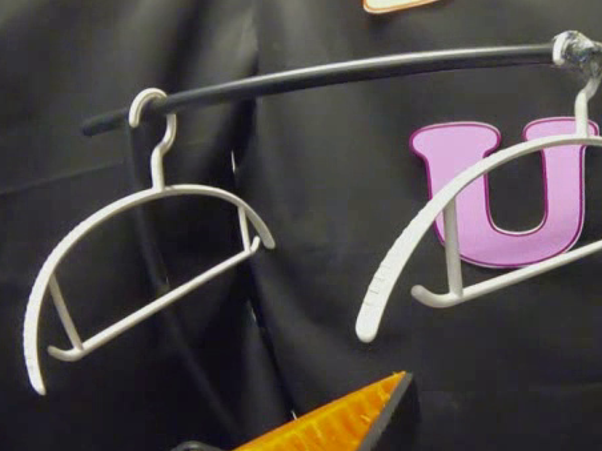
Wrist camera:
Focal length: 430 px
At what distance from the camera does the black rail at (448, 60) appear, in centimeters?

26.5 cm

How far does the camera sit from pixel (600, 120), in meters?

0.530 m

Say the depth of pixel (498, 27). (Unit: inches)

22.1 in

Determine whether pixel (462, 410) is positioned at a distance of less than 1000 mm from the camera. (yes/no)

yes

